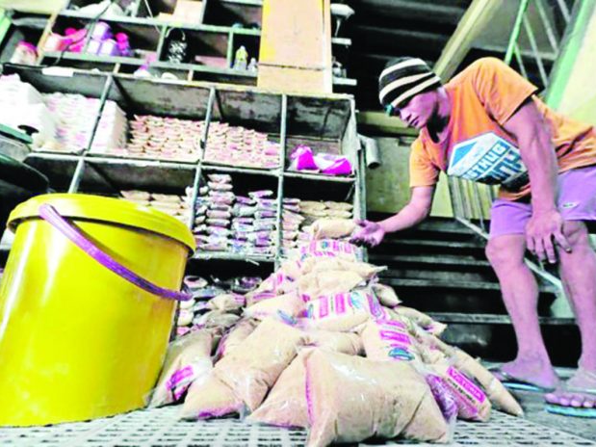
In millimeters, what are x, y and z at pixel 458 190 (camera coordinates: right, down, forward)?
(1897, -391, 3772)

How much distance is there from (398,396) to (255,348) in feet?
1.31

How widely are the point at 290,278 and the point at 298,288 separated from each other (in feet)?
0.49

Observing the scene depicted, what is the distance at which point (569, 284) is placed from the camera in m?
1.17

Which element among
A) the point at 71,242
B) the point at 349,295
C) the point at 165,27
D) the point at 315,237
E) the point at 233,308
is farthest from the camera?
the point at 165,27

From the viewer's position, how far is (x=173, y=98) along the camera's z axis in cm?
294

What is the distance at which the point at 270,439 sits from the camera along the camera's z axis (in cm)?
63

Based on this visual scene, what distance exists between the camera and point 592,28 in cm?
248

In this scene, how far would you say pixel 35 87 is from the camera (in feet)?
9.37

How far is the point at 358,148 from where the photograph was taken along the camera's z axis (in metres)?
2.74

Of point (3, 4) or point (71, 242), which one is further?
point (3, 4)

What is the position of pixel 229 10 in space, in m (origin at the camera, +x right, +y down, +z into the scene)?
(-0.78, -2.46, 3.74)

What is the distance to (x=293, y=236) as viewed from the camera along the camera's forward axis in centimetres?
254

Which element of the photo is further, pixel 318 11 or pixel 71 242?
pixel 318 11

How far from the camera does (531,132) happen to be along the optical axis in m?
1.23

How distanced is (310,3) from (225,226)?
2818mm

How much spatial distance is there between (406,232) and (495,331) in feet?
4.18

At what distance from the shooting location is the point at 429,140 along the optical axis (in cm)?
160

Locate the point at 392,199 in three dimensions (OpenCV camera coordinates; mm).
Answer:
(1441, -358, 4894)

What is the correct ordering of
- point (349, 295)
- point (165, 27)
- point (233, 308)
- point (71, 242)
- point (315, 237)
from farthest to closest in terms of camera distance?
point (165, 27), point (315, 237), point (233, 308), point (349, 295), point (71, 242)

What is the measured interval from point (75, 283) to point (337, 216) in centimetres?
216

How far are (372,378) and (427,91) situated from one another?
123 cm

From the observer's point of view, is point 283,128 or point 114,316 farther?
point 283,128
